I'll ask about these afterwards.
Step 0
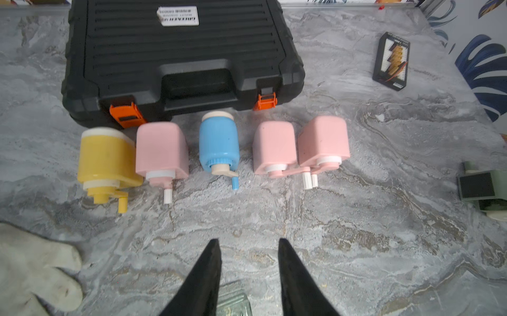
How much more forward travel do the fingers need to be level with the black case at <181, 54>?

~24.5 cm

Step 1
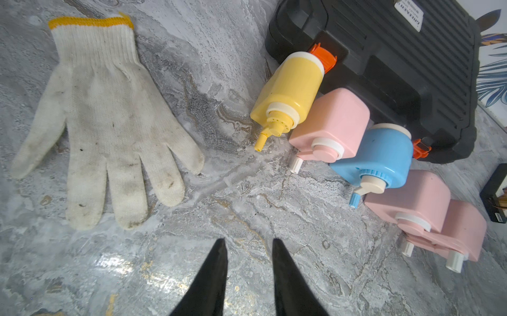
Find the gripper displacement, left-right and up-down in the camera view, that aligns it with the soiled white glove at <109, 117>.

left: 14.4 cm, then up: 3.3 cm

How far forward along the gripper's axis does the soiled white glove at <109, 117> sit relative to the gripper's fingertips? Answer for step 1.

~11.5 cm

